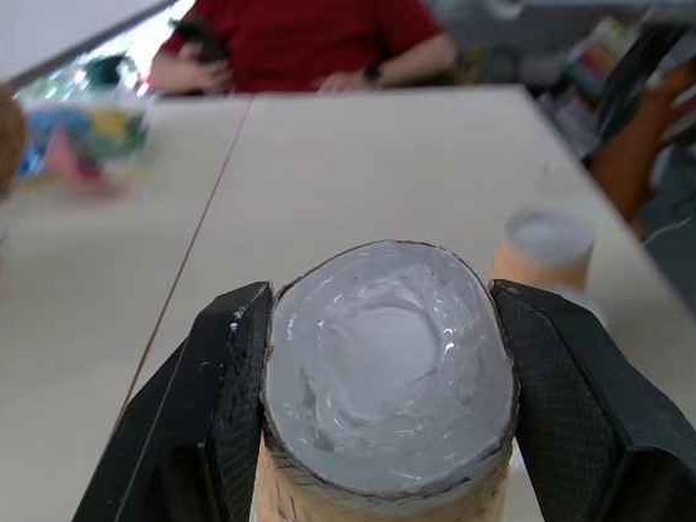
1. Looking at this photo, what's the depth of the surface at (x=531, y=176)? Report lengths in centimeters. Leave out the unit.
51.0
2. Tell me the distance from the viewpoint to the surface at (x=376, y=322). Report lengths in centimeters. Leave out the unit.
9.7
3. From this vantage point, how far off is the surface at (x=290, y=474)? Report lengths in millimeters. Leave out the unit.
79
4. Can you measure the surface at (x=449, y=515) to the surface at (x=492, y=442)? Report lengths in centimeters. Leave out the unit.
1.3
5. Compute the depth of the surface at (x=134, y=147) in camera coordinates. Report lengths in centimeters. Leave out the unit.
53.2
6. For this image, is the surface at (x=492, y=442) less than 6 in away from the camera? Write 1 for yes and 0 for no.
1
